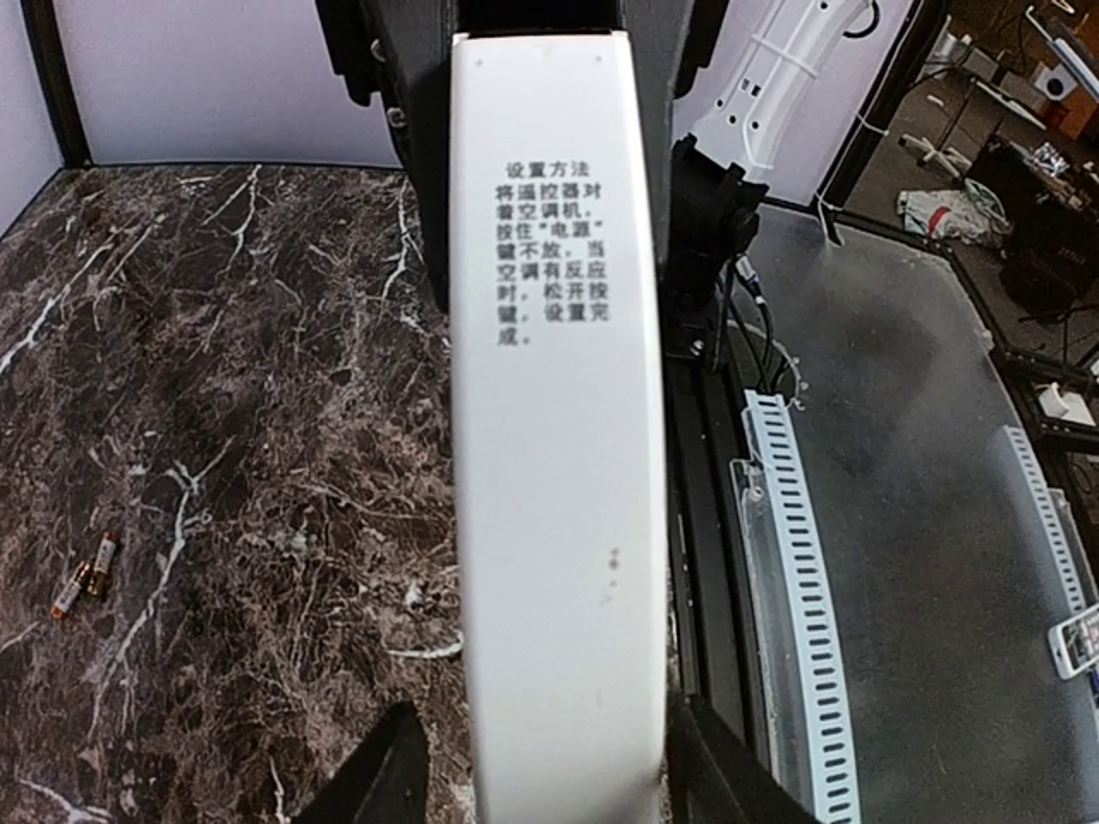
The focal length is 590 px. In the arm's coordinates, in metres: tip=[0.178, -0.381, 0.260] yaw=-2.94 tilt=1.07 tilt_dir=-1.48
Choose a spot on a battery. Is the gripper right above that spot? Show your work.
Battery: at (81, 575)
Where the gripper would land: (549, 726)
Gap right in the picture ~ -0.262 m
Gap up in the picture ~ 0.083 m
Picture right, in the arm's axes = (cos(yaw), sin(yaw)) = (cos(-2.94), sin(-2.94)) = (-0.980, -0.200)
Picture up, in the arm's axes = (-sin(yaw), cos(yaw)) = (0.200, -0.980)
Move = gap right * picture right + gap up * picture up = -0.262 * (-0.980, -0.200) + 0.083 * (0.200, -0.980) = (0.273, -0.029) m
New position = tip + move = (0.178, -0.381) + (0.273, -0.029) = (0.451, -0.410) m
Length of the move = sqrt(0.273**2 + (-0.029)**2) = 0.275 m
Lined up (within 0.02 m)? 0.275 >= 0.02, so no
